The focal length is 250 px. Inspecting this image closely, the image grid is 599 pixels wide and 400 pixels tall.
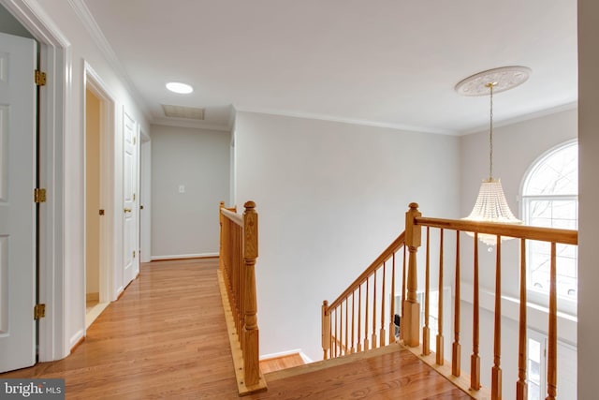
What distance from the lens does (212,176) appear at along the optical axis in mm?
4398

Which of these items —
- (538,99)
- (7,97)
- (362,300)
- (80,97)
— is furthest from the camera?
(362,300)

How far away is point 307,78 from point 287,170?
4.43 feet

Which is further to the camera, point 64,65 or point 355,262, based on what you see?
point 355,262

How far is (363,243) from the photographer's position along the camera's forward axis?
4.09 metres

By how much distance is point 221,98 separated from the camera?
3139 millimetres

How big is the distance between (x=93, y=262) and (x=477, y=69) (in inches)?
168

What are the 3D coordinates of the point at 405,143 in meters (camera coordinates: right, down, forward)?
(1.83, -0.97, 4.34)

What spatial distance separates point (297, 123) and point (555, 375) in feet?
11.1

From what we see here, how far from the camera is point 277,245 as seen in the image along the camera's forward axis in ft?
11.8

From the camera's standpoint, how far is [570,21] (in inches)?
68.4

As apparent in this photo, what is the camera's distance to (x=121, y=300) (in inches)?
98.3

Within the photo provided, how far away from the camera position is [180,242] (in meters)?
4.21

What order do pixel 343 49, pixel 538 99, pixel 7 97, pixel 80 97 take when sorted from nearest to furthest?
pixel 7 97 < pixel 80 97 < pixel 343 49 < pixel 538 99

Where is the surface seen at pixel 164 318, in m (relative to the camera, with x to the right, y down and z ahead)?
(-1.15, 1.01, 2.14)

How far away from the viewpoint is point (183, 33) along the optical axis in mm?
1883

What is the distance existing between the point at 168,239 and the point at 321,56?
3609 millimetres

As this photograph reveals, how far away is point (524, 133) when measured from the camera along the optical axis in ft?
12.4

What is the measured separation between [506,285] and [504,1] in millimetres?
4128

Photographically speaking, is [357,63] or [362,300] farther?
[362,300]

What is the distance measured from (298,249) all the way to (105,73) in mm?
2884

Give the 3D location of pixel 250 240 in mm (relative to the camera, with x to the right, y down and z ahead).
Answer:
(-256, 210, 1312)

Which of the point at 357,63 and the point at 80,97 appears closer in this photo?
the point at 80,97
